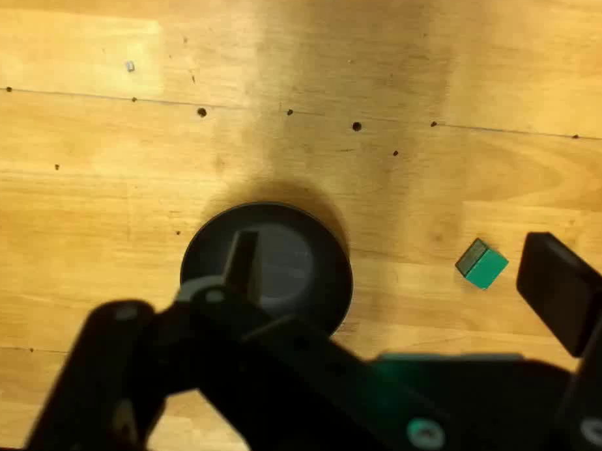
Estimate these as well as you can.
Q1. What is the distance between the camera and the point at <288, 258>? Report lengths in inches. Just the number.
A1. 20.6

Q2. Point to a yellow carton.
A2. not in the image

Q3. From this vantage point, how far off is the bowl? Report lengths in inches. Just the number.
A3. 20.6

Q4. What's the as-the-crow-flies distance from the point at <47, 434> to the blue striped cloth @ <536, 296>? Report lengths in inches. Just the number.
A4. no blue striped cloth in this image

Q5. If you stretched a string from the point at <537, 109> straight to the point at <116, 38>, how long would it be? Report lengths in inches. Just the number.
A5. 17.0

